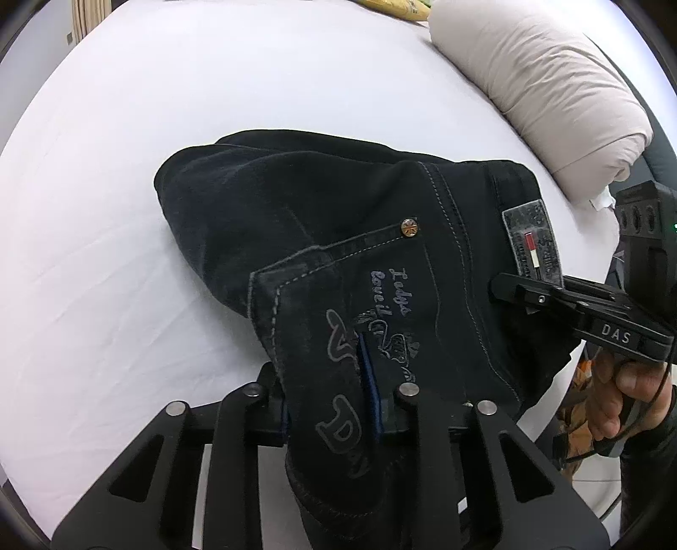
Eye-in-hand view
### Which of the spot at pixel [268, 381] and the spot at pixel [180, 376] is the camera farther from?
The spot at pixel [180, 376].

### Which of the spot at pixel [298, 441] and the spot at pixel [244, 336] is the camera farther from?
The spot at pixel [244, 336].

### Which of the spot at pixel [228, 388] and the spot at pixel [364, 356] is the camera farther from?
The spot at pixel [228, 388].

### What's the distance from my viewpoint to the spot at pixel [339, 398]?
7.9 cm.

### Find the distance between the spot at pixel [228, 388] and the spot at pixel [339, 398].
8.7 cm.

